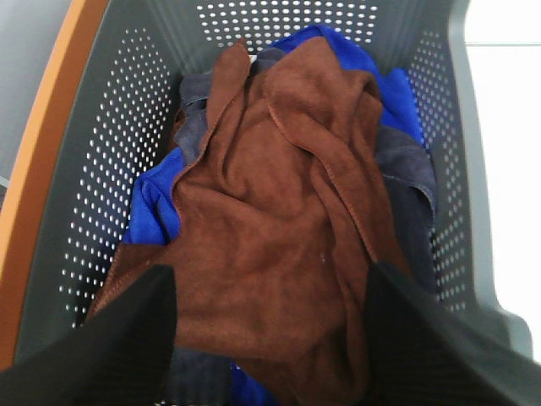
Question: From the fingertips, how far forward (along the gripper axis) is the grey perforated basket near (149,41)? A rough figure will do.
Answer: 12 inches

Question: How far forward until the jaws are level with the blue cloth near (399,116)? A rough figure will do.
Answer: 10 inches

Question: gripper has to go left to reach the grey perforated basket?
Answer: Yes

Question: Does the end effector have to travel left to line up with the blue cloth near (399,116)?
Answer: No

